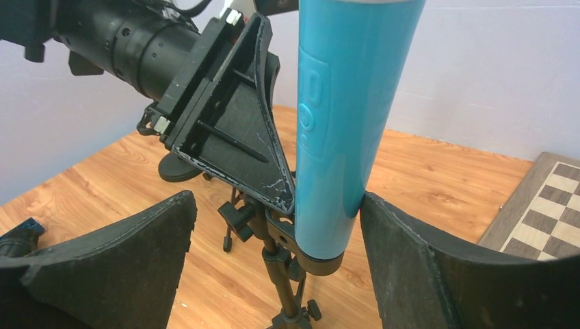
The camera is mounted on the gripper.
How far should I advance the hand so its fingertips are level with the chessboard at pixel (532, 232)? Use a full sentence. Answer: The remaining forward travel before the fingers are even with the chessboard at pixel (532, 232) is 8.4 centimetres.
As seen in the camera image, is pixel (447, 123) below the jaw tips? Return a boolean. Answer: False.
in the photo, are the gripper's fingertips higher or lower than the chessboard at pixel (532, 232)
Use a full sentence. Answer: The gripper's fingertips are higher in the photo.
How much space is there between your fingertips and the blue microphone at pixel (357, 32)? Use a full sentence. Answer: The blue microphone at pixel (357, 32) lies roughly 9.4 centimetres from the fingertips.
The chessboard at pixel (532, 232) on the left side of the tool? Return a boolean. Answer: false
